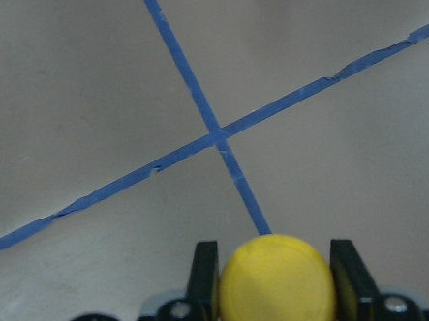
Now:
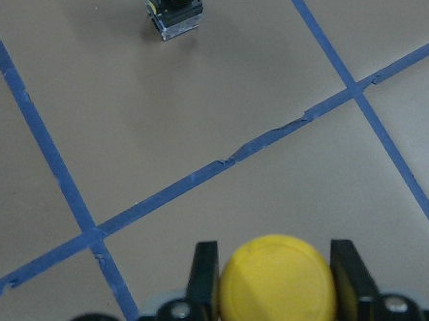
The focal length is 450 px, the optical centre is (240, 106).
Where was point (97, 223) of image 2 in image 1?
[221, 126]
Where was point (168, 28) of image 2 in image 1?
out of view
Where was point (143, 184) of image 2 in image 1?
[259, 95]
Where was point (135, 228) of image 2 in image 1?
[252, 131]
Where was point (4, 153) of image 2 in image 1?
[146, 64]
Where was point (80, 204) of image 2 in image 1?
[208, 109]
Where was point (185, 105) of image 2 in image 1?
[297, 26]
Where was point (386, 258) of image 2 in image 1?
out of view
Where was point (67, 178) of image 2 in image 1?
[197, 87]
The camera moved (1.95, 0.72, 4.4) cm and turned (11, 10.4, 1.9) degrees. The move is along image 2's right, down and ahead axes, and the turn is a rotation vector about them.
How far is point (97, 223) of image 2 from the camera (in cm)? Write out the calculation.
Same point in image 1: (221, 126)
Lens distortion: small
Corrected for the turn = (221, 126) rotated by (-11, -10.4, -1.9) degrees = (138, 218)
Parallax in x = 138 - 97 = 41 px
Pixels from centre = 138 - 240 = -102 px
Depth = (focal length * move right - pixels from centre * move ahead) / parallax = (450 * 1.95 - (-102) * 4.4) / 41 = (877.5 - (-448.8)) / 41 = 1326.3 / 41 = 32.3 cm
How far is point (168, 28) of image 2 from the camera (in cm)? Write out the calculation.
Same point in image 1: out of view, so can't triangulate
Depth by eye ~ 34.5 cm
